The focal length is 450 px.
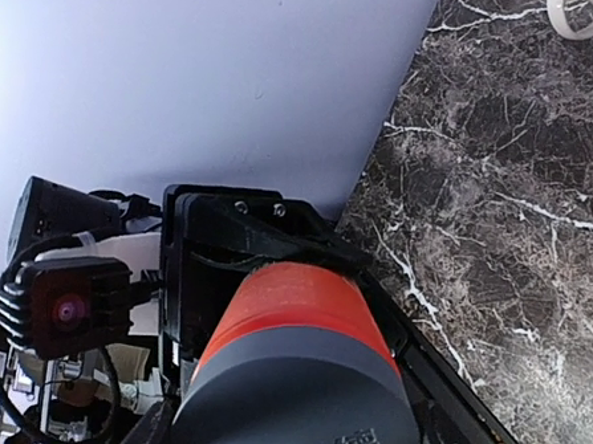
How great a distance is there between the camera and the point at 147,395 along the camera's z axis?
1229mm

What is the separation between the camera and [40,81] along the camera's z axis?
0.54 metres

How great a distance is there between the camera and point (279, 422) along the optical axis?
0.08 meters

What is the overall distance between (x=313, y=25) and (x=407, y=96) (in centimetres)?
17.4

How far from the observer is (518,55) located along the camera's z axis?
46.0 centimetres

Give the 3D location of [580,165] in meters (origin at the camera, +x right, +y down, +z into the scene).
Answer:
(0.267, -0.050, 0.367)

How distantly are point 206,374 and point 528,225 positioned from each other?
410mm

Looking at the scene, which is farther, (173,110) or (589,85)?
(173,110)

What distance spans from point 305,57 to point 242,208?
511mm

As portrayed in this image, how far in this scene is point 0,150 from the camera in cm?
55.8

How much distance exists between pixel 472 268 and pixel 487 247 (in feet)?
0.09

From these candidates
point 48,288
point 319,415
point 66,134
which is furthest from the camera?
point 66,134

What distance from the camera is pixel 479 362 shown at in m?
0.42

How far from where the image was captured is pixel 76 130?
58.7 centimetres

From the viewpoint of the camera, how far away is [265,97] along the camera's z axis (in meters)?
0.66

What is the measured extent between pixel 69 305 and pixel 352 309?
0.353ft

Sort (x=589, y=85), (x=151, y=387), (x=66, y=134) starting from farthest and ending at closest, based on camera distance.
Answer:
(x=151, y=387) → (x=66, y=134) → (x=589, y=85)

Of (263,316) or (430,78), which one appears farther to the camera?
(430,78)

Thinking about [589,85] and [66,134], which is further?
[66,134]

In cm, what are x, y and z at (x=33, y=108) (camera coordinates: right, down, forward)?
(-37.1, -15.6, 55.3)

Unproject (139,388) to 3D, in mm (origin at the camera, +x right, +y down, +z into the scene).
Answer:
(-464, 503, 1243)

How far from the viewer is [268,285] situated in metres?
0.12

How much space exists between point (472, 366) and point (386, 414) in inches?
15.76
